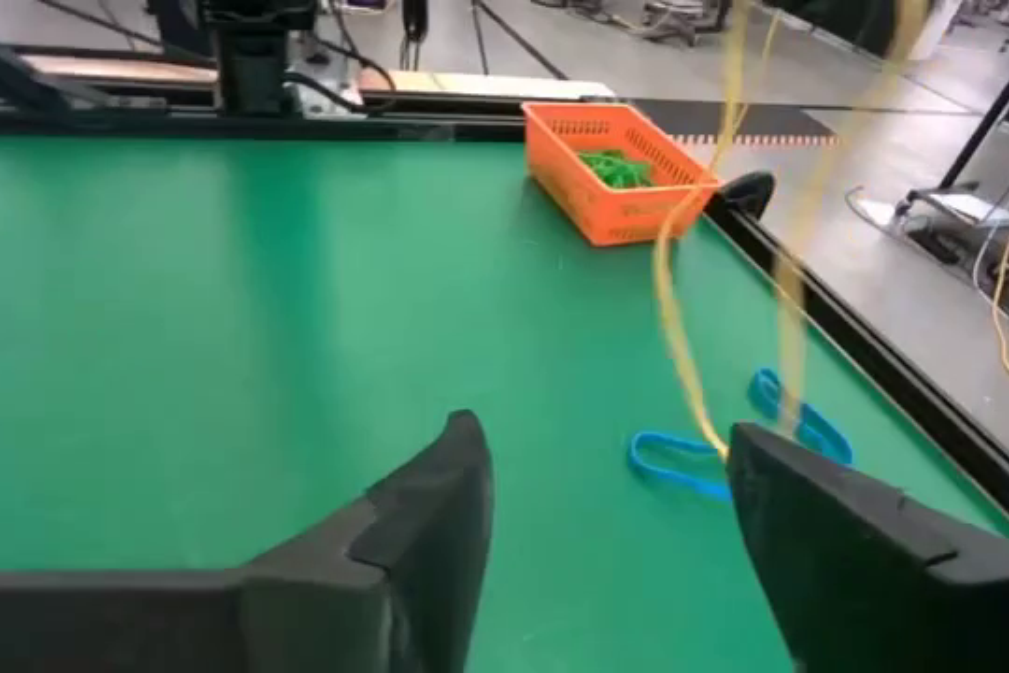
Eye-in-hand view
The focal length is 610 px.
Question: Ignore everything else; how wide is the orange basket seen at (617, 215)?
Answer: approx. 0.173 meters

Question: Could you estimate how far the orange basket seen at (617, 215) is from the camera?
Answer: approx. 0.451 meters

